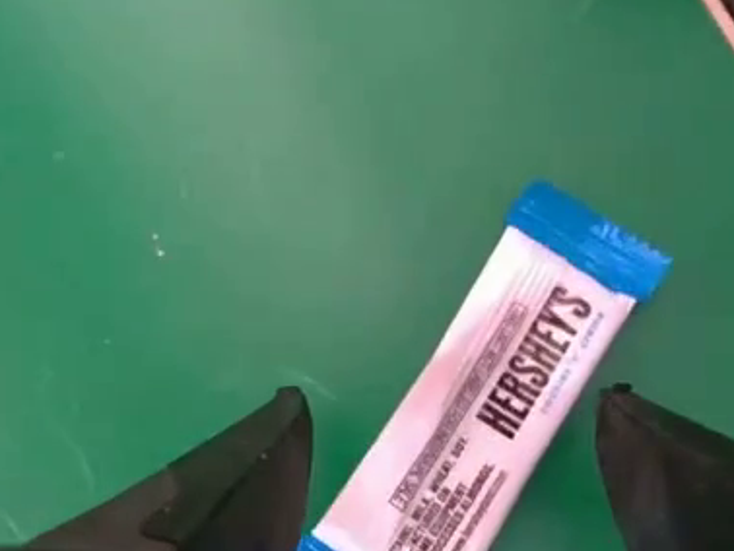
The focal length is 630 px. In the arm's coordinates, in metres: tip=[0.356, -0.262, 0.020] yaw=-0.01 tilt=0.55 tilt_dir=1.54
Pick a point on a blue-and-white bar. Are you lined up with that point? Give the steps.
Blue-and-white bar: pixel (482, 416)
Going straight down, the gripper lands at: (453, 415)
Error right in the picture ≈ 0.006 m
Error up in the picture ≈ 0.000 m
Picture right, in the arm's axes = (cos(yaw), sin(yaw)) = (cos(-0.01), sin(-0.01)) = (1.000, -0.010)
Picture up, in the arm's axes = (-sin(yaw), cos(yaw)) = (0.010, 1.000)
Move = error right × picture right + error up × picture up = 0.006 × (1.000, -0.010) + 0.000 × (0.010, 1.000) = (0.006, 0.000) m
Target = tip + move = (0.356, -0.262) + (0.006, 0.000) = (0.362, -0.262) m
Length of the move = √(0.006² + 0.000²) = 0.006 m
Lined up (within 0.02 m)? 0.006 < 0.02, so yes
